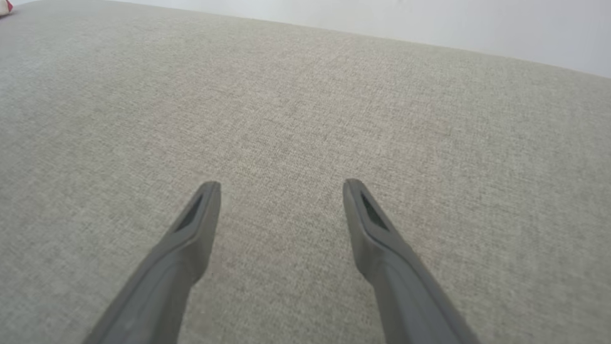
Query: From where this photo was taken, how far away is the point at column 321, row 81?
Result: In camera coordinates, the point at column 321, row 81 has a depth of 19.2 cm.
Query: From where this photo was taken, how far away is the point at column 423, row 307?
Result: In camera coordinates, the point at column 423, row 307 has a depth of 6.5 cm.
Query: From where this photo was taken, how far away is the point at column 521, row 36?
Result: In camera coordinates, the point at column 521, row 36 has a depth of 36.5 cm.
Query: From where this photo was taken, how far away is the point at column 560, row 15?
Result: In camera coordinates, the point at column 560, row 15 has a depth of 33.7 cm.
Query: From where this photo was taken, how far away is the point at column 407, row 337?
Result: In camera coordinates, the point at column 407, row 337 has a depth of 6.1 cm.
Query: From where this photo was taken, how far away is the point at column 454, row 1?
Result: In camera coordinates, the point at column 454, row 1 has a depth of 37.3 cm.
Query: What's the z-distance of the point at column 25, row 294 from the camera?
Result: The point at column 25, row 294 lies at roughly 9.7 cm from the camera.
